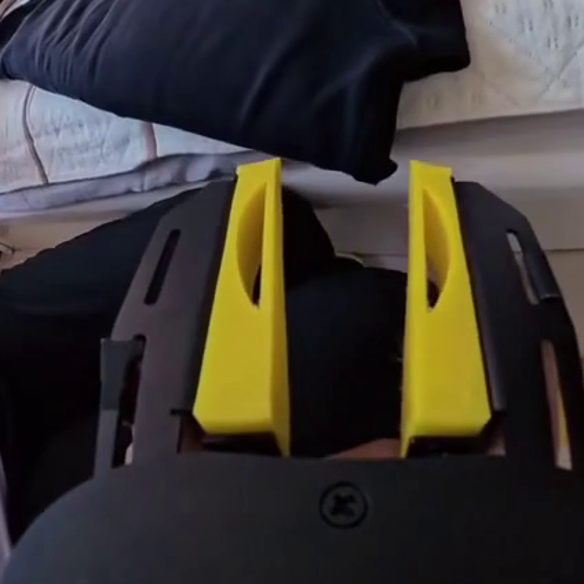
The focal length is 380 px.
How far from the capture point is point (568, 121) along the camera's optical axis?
0.761 ft

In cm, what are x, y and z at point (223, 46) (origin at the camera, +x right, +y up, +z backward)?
(-6.1, 19.0, -26.2)

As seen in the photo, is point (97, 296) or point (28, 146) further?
point (28, 146)

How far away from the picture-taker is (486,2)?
18.3 centimetres

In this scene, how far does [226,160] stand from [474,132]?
0.731 feet

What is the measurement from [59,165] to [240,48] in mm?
313

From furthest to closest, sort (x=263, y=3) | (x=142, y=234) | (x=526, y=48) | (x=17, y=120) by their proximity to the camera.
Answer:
(x=17, y=120) → (x=142, y=234) → (x=263, y=3) → (x=526, y=48)

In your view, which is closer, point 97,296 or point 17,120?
point 97,296

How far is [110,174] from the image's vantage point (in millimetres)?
401

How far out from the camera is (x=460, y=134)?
0.268 m

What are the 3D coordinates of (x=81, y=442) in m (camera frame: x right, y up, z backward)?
(-0.197, -0.145, -0.327)

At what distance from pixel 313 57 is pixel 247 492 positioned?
10.43 inches

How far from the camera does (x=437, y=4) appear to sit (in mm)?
185

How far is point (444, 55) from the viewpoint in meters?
0.191

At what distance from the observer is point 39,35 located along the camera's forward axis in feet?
1.138

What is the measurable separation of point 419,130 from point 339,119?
0.254 ft

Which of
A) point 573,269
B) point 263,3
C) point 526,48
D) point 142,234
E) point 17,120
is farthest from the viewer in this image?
point 573,269

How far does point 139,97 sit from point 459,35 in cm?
26.5

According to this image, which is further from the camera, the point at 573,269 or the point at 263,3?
the point at 573,269

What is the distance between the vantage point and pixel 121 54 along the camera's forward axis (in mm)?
285

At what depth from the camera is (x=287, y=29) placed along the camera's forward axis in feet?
0.784

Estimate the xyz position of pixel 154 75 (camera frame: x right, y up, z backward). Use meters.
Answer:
(-0.124, 0.177, -0.284)

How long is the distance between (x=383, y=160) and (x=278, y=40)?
4.80 inches
